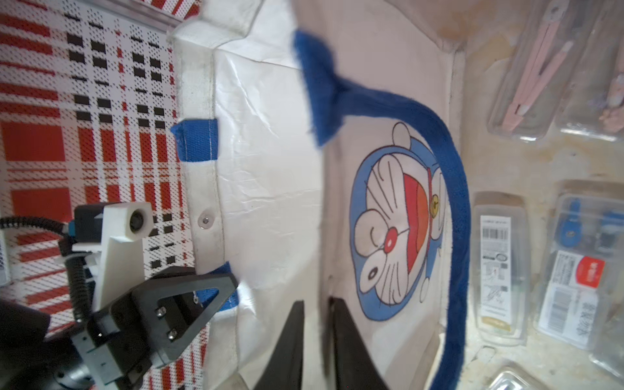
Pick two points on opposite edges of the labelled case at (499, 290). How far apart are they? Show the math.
Physical size: about 15.5 cm
Opposite edges: (499, 344), (501, 193)
Size in pixels = sqrt((501 - 499)^2 + (344 - 193)^2) = 151 px
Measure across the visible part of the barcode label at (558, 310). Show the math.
Physical size: about 3.9 cm
Opposite edges: (554, 331), (564, 290)
Size in pixels = sqrt((564 - 554)^2 + (331 - 290)^2) = 42 px
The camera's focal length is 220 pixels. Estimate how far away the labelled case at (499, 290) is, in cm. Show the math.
Distance = focal length * physical size / size in pixels = 220 * 15.5 / 151 = 22.6 cm
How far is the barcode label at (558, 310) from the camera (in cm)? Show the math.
Distance = focal length * physical size / size in pixels = 220 * 3.9 / 42 = 20.4 cm
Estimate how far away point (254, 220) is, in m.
0.234
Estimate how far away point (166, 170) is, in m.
0.589
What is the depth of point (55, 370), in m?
0.175
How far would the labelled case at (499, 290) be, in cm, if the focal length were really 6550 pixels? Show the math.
Distance = focal length * physical size / size in pixels = 6550 * 15.5 / 151 = 672.4 cm
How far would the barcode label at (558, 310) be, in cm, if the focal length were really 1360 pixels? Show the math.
Distance = focal length * physical size / size in pixels = 1360 * 3.9 / 42 = 126.3 cm
